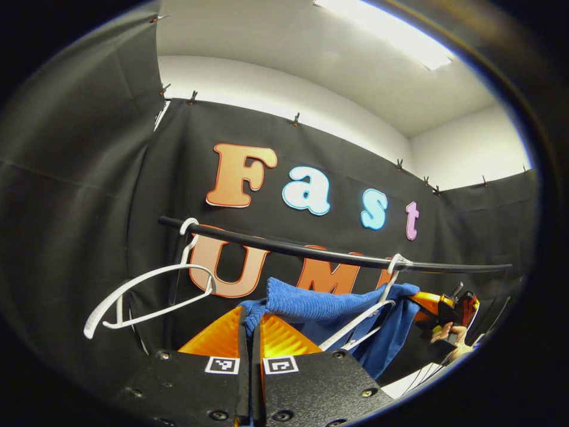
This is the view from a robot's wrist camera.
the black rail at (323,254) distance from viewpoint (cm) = 26.6
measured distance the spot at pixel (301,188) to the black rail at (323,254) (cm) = 62.6
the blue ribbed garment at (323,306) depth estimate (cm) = 14.7
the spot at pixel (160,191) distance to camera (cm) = 66.5
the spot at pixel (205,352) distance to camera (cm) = 6.5
